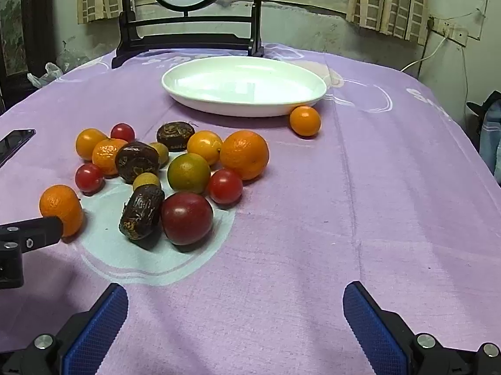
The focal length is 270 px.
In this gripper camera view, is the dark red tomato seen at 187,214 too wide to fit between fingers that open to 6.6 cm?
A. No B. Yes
A.
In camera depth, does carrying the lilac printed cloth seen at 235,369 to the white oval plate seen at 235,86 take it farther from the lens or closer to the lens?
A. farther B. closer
A.
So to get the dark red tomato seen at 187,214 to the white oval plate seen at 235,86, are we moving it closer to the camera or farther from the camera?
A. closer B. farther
B.
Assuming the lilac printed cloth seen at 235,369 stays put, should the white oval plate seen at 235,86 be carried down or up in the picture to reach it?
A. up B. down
B.
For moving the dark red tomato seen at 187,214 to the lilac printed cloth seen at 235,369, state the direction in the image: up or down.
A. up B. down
B.
